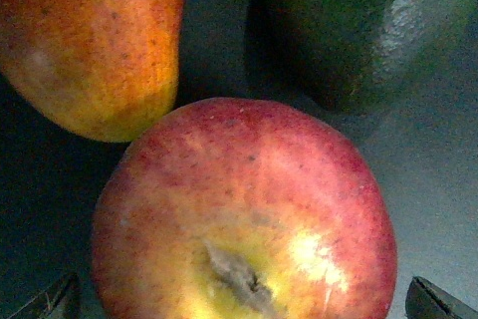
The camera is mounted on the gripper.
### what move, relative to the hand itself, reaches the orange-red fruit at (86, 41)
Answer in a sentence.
Move the gripper 3.9 cm to the left, 5.5 cm up and 2.9 cm forward.

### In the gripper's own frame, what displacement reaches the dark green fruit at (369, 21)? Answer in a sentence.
It's 3.2 cm to the right, 5.9 cm up and 3.3 cm forward in the gripper's frame.

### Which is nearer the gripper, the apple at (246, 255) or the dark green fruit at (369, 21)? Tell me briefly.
The closer one is the apple.

